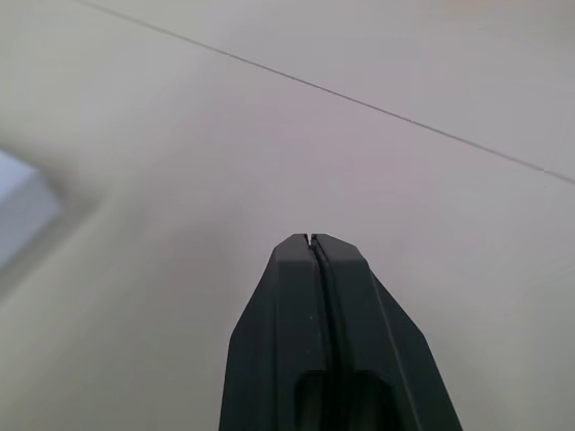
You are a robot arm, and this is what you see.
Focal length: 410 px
Compute the depth of the surface at (94, 234) in camera coordinates. No need to be exact. Around 15 centimetres
What's the depth of the surface at (263, 77) in this frame? No need to be exact. Around 23 centimetres
The surface at (229, 52) or the surface at (406, 349), which one's closer? The surface at (406, 349)
how much farther is the surface at (266, 90) compared to the surface at (318, 261)
No need to be exact. Around 14 centimetres
